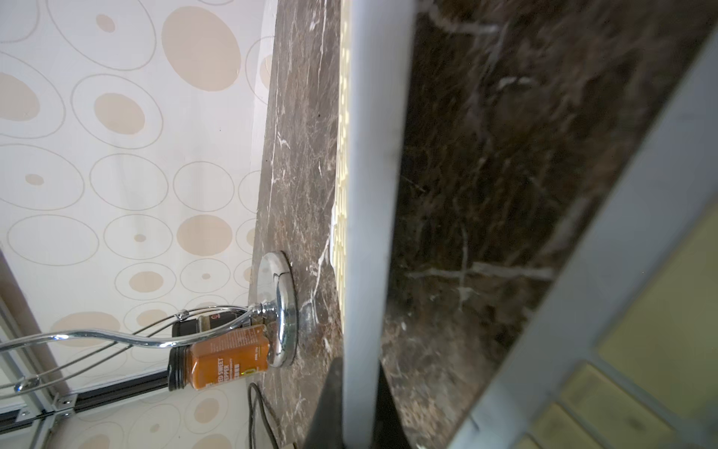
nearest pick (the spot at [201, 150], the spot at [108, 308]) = spot at [201, 150]
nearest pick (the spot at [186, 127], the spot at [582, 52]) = spot at [582, 52]
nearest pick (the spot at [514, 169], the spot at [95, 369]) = spot at [514, 169]
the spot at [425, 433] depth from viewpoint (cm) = 12.7
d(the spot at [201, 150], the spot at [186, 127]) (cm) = 4.2
